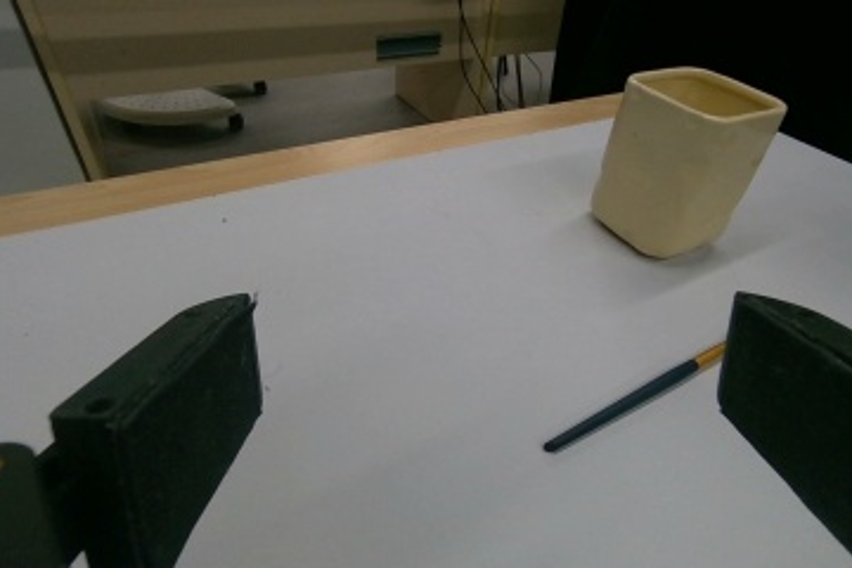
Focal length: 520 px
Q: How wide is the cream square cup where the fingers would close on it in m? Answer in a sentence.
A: The real-world width of the cream square cup is close to 0.098 meters.
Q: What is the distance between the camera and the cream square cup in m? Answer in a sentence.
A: From the viewpoint of this photo, the cream square cup is 0.303 meters away.
